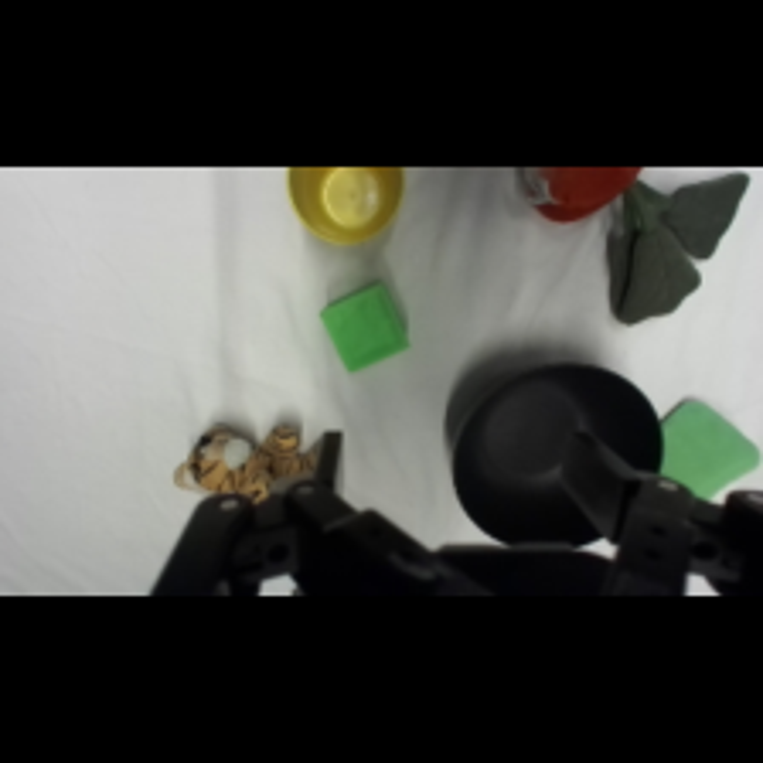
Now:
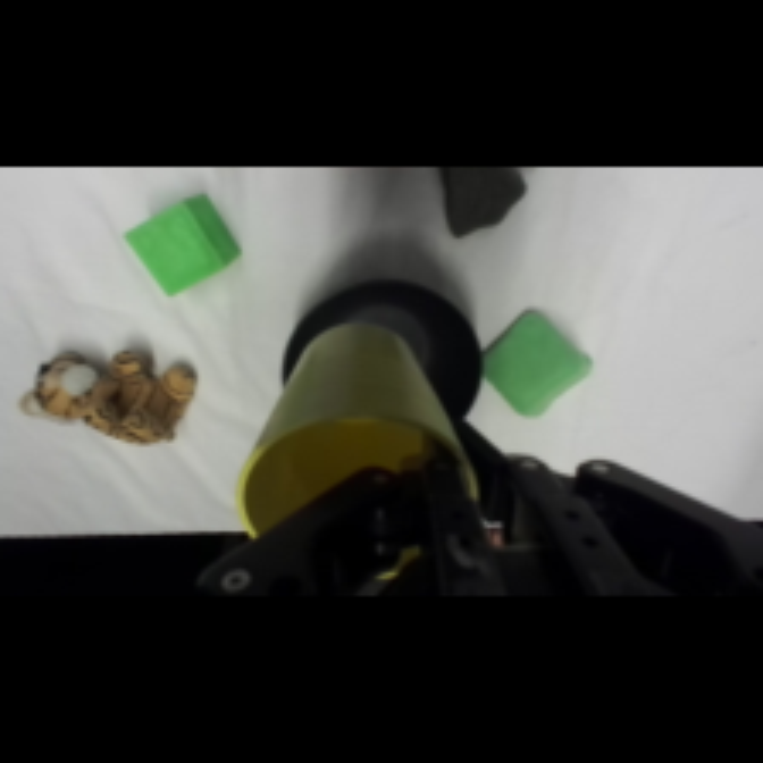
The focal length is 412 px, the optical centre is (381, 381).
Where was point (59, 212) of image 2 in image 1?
[245, 294]
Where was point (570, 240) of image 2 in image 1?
[734, 330]
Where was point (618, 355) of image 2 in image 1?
out of view
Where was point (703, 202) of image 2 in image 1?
out of view
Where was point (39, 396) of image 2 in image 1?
[195, 469]
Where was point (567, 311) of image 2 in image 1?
[728, 400]
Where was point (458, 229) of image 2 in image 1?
[628, 318]
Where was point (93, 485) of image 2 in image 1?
hidden
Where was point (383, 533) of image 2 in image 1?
on the gripper
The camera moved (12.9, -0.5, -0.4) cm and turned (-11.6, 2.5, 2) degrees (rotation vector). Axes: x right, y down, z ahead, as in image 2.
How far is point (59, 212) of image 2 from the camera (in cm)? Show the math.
Same point in image 1: (245, 294)
Lens distortion: small
With the camera's turn undone = (245, 294) rotated by (11.6, -2.5, -2) degrees = (210, 205)
Disparity in x = 210 − 59 = 151 px
Pixels from centre = 210 − 381 = -171 px
Depth = (focal length × move right − pixels from centre × move ahead) / disparity = (412 × 12.9 − (-171) × (-0.4)) / 151 = (5314.8 − 68.4) / 151 = 5246.4 / 151 = 34.7 cm
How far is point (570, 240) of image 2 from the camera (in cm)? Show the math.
Same point in image 1: (734, 330)
Lens distortion: small
With the camera's turn undone = (734, 330) rotated by (11.6, -2.5, -2) degrees = (717, 233)
Disparity in x = 717 − 570 = 147 px
Pixels from centre = 717 − 381 = 336 px
Depth = (focal length × move right − pixels from centre × move ahead) / disparity = (412 × 12.9 − 336 × (-0.4)) / 147 = (5314.8 − (-134.4)) / 147 = 5449.2 / 147 = 37.1 cm
